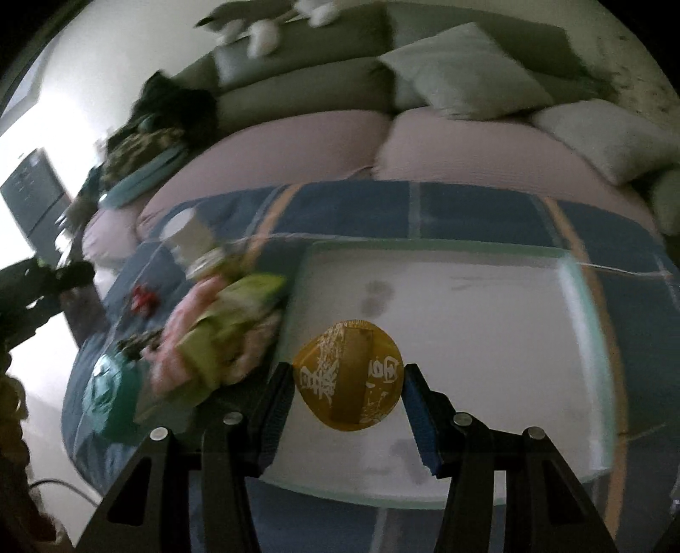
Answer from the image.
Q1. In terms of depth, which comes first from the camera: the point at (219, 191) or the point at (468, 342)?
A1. the point at (468, 342)

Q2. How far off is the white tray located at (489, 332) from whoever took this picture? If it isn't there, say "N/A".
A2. 20.2 cm

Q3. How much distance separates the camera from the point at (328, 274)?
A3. 27.0 cm

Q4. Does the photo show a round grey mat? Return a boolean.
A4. false

